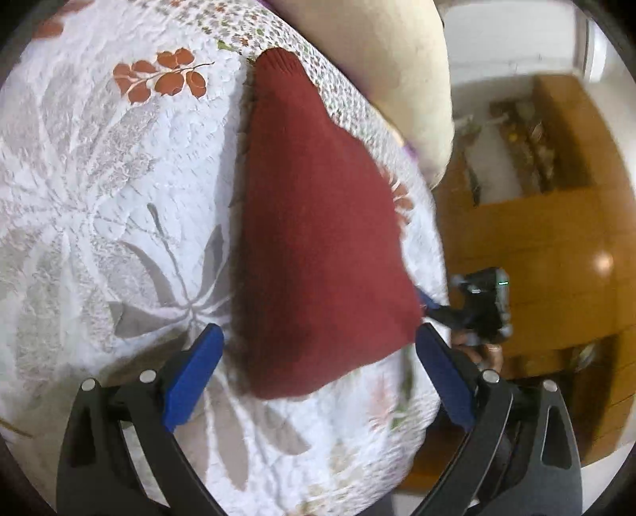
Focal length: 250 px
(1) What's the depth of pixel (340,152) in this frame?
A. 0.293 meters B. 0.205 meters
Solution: B
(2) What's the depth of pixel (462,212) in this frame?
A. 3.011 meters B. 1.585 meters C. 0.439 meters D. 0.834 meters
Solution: B
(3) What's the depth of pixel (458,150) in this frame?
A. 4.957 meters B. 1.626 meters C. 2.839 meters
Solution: B
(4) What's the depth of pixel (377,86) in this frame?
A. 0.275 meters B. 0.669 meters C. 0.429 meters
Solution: C
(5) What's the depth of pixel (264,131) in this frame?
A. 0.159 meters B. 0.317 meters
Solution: A
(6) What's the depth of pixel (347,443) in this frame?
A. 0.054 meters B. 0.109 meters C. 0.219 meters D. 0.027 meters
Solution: C
